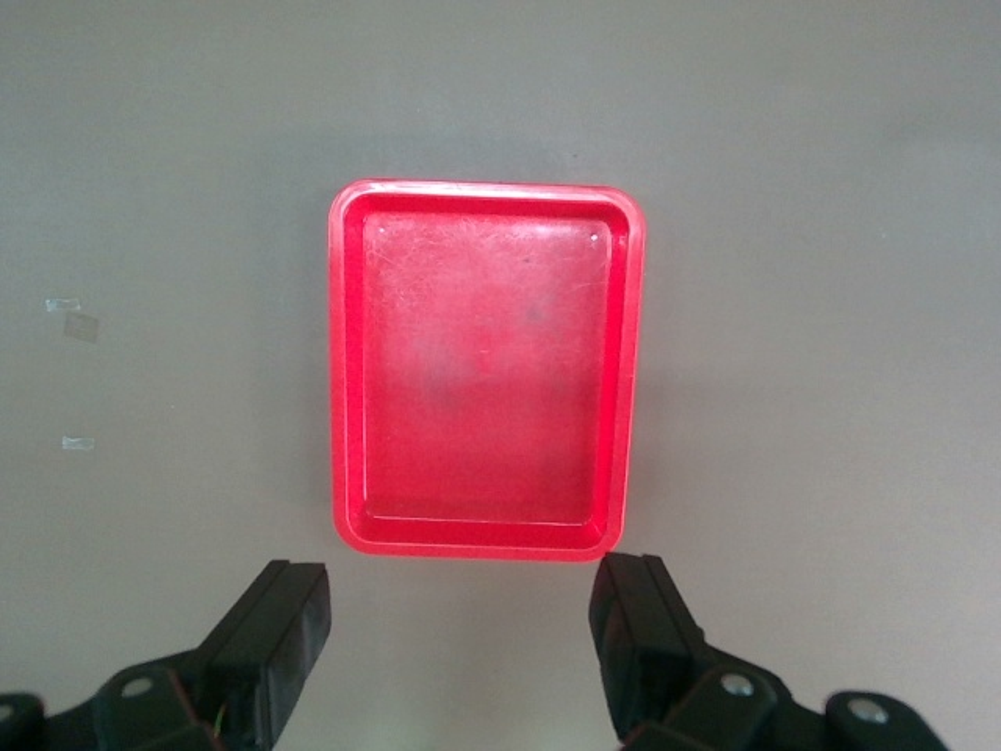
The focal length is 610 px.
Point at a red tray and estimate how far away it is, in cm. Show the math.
Pixel: (485, 298)
Opposite edges: (476, 556), (488, 183)
Apparent span = sqrt((488 - 476)^2 + (556 - 183)^2) = 373 px
Real span: about 33.1 cm
Distance = focal length * real span / apparent span = 610 * 33.1 / 373 = 54.1 cm
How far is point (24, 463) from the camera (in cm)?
57.8
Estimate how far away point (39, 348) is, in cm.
55.8
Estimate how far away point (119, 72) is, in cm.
51.4
